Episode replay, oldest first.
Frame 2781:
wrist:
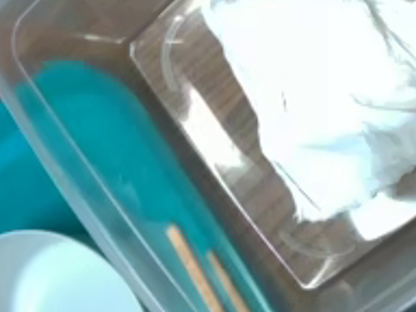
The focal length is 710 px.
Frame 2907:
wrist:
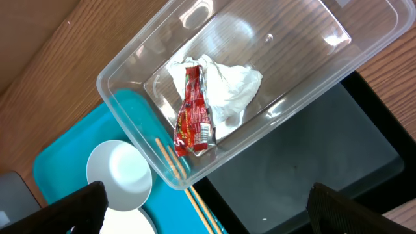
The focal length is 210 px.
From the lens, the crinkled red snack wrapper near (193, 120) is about 0.32m away.
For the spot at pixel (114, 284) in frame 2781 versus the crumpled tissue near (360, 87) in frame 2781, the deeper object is the spot at pixel (114, 284) in frame 2781.
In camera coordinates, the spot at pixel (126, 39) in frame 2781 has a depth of 0.37m.
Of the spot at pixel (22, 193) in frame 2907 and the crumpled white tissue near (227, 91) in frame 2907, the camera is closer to the crumpled white tissue near (227, 91) in frame 2907.
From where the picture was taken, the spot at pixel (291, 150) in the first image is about 0.33m away.
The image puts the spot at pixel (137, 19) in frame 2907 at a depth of 0.36m.
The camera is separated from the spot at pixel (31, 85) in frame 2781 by 0.30m.
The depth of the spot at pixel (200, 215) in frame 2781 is 0.37m.
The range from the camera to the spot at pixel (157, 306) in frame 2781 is 0.27m.
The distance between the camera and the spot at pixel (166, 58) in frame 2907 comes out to 0.35m.
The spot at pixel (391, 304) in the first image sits 0.24m from the camera.
